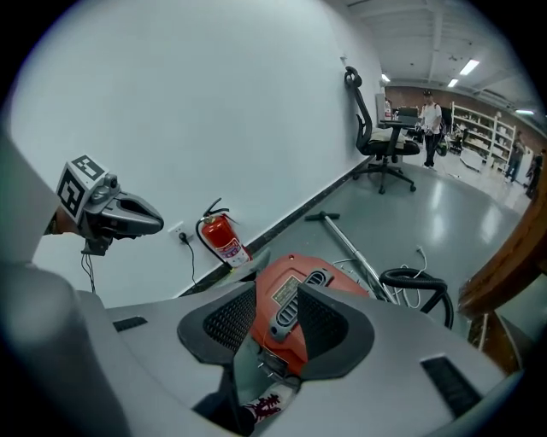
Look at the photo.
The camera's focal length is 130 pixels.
1. I'd like to know the distance between the surface at (x=219, y=109) and the surface at (x=238, y=130). Reply in plain English.
The distance is about 132mm.
2. What is the depth value of the surface at (x=339, y=183)? Reply in plain English.
Somewhere near 1245mm.
3. I'd like the distance from the camera to the surface at (x=294, y=154). Reply in plain English.
It's roughly 782mm from the lens.
4. The surface at (x=238, y=130) or the surface at (x=315, y=228): which one is farther away from the camera? Reply in plain English.
The surface at (x=315, y=228) is more distant.
5. Between the surface at (x=219, y=109) and the surface at (x=315, y=233), which is further from where the shot was taken? Reply in plain English.
The surface at (x=315, y=233) is deeper.
6. Estimate the camera's range to the surface at (x=278, y=179). Reply in plain English.
785mm.
